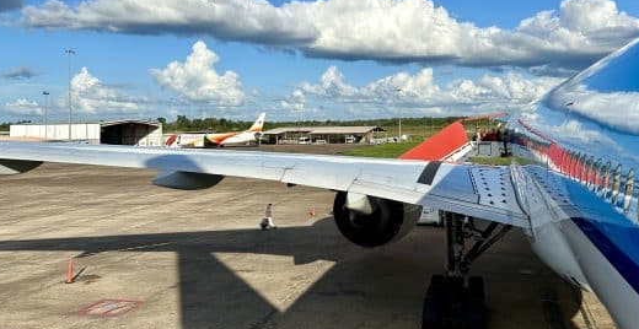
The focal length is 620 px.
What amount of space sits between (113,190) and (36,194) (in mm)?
3877

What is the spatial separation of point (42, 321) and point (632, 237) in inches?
390

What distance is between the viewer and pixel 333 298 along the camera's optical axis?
11893mm

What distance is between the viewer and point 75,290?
42.1 ft

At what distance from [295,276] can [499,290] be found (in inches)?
171

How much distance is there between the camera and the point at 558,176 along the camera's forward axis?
6972 mm

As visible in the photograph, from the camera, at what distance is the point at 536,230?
805cm

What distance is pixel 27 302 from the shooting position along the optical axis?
11.9m

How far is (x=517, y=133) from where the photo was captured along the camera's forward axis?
1352 cm

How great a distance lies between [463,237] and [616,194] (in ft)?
23.3

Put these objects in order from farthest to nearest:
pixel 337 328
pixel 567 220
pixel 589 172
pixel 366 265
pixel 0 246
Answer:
1. pixel 0 246
2. pixel 366 265
3. pixel 337 328
4. pixel 567 220
5. pixel 589 172

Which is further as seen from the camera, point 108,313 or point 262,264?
point 262,264

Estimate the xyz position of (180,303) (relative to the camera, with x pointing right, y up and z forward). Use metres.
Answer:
(-2.61, -2.62, 11.74)

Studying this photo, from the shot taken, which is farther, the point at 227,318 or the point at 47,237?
the point at 47,237

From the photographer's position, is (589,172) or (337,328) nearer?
(589,172)

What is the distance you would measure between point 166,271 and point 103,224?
8.73m

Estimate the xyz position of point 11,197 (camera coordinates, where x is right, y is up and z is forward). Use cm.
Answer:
(-1522, -161, 3124)

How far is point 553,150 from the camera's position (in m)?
7.73

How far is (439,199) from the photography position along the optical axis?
9.62 metres

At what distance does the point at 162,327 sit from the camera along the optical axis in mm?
10366

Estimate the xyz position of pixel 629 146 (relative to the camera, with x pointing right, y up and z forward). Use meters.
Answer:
(2.10, 0.12, 4.15)

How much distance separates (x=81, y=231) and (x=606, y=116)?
18.7m

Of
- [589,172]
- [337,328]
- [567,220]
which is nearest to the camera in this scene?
[589,172]
